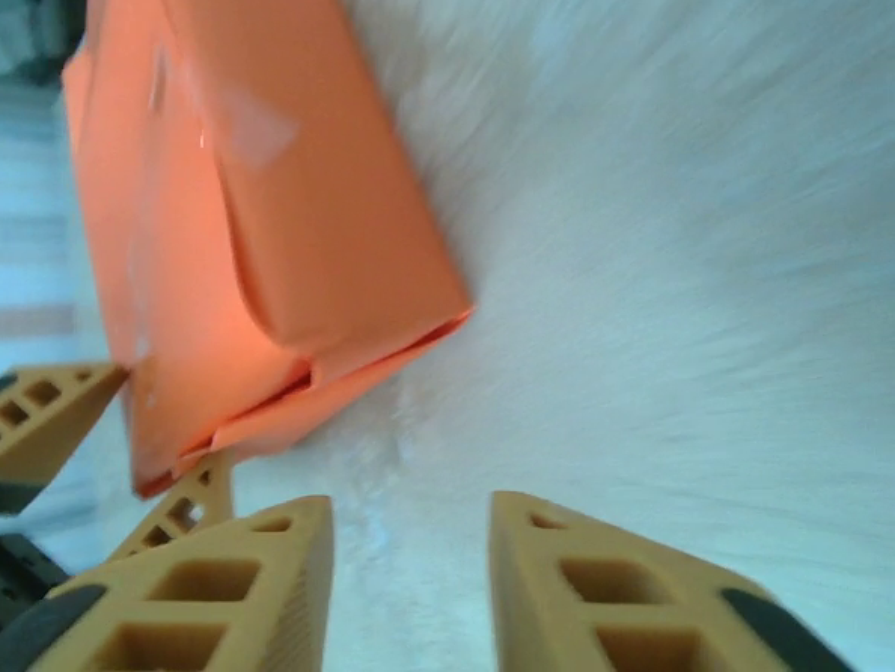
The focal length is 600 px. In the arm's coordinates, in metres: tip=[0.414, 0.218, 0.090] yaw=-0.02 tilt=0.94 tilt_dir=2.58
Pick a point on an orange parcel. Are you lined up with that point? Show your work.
Orange parcel: pixel (270, 258)
Spot straight below the gripper: (656, 439)
Error right in the image ≈ -0.066 m
Error up in the image ≈ 0.044 m
Image right, in the arm's axes = (cos(yaw), sin(yaw)) = (cos(-0.02), sin(-0.02)) = (1.000, -0.020)
Image up, in the arm's axes = (-sin(yaw), cos(yaw)) = (0.020, 1.000)
Move = error right · image right + error up · image up = -0.066 · (1.000, -0.020) + 0.044 · (0.020, 1.000) = (-0.065, 0.045) m
Target = tip + move = (0.414, 0.218) + (-0.065, 0.045) = (0.349, 0.263) m
Length of the move = √((-0.065)² + 0.045²) = 0.079 m
Lined up (within 0.02 m)? 0.079 ≥ 0.02, so no
